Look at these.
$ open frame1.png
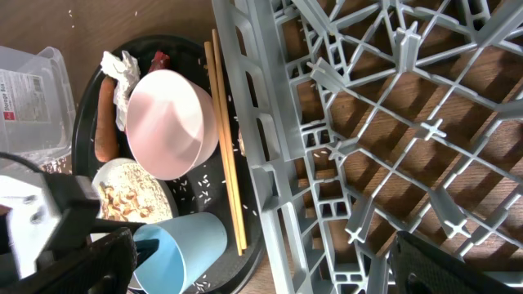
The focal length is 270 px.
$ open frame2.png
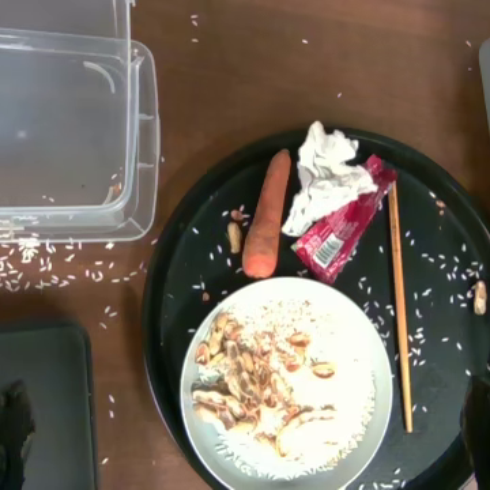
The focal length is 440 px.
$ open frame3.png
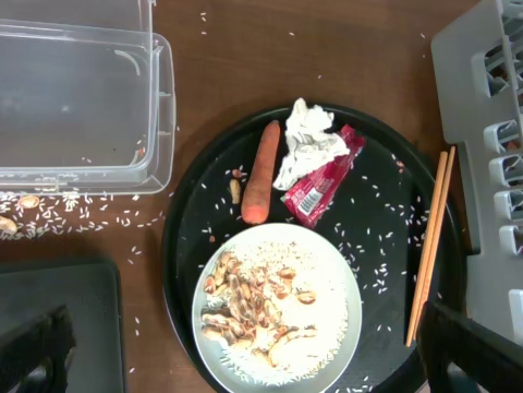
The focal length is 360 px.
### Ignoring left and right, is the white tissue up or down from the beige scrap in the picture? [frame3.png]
Up

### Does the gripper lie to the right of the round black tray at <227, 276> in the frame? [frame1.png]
Yes

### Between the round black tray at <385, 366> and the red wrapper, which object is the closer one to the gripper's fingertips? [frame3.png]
The red wrapper

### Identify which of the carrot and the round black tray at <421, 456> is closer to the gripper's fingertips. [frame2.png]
The carrot

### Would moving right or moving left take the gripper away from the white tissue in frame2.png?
Left

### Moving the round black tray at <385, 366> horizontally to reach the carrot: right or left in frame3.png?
Left

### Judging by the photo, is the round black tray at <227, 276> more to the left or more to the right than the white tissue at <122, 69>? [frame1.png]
Right

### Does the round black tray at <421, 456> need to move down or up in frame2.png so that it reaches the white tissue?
Up

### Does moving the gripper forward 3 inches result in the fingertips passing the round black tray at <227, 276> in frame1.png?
No

